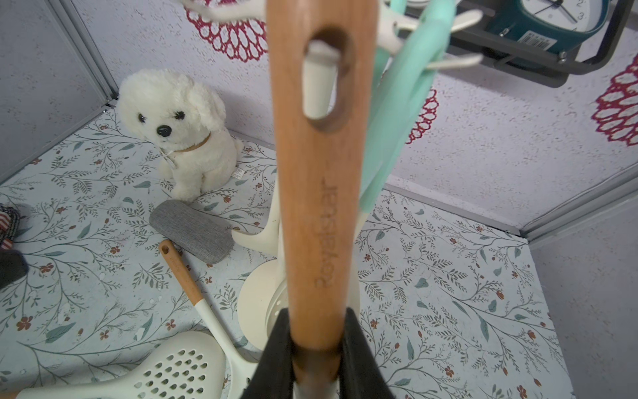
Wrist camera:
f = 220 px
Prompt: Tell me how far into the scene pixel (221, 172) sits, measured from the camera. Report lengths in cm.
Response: 48.5 cm

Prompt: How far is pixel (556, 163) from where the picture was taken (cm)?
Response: 46.4 cm

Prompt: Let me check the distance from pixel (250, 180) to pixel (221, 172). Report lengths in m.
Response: 0.068 m

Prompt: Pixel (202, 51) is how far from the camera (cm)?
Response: 48.7 cm

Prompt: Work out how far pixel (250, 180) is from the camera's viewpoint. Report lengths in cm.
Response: 52.7 cm

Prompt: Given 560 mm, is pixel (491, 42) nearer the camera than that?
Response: yes

